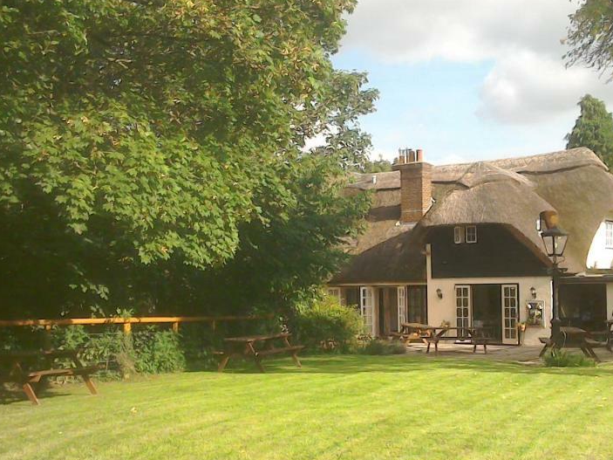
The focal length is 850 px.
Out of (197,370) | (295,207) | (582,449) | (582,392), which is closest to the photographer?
(582,449)

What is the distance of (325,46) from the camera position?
22.4m

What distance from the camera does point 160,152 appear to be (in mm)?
12513

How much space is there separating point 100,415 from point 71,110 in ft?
15.0

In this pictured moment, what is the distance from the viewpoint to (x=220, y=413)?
1057 centimetres

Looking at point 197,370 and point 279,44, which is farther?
point 197,370

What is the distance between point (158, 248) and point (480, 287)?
2232 cm

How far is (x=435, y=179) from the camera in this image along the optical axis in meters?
38.9

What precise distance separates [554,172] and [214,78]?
25.8m

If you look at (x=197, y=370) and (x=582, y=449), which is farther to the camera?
(x=197, y=370)

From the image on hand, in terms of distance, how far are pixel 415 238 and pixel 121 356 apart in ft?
69.7

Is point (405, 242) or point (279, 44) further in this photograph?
point (405, 242)

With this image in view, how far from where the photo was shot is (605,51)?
19896 mm

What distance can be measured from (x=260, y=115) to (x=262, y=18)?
176 cm

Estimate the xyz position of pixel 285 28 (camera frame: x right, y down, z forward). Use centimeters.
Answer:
(-39, -374, 1602)

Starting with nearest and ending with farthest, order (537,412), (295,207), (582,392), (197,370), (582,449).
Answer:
(582,449)
(537,412)
(582,392)
(197,370)
(295,207)

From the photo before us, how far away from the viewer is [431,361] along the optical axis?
21.8 meters

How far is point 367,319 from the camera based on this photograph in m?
36.6

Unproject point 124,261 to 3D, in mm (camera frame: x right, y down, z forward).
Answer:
(-3724, 642, 17275)

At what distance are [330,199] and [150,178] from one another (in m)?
11.9

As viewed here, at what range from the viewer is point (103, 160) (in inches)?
466

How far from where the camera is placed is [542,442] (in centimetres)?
871

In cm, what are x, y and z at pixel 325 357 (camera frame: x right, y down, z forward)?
(51, 341, 2265)
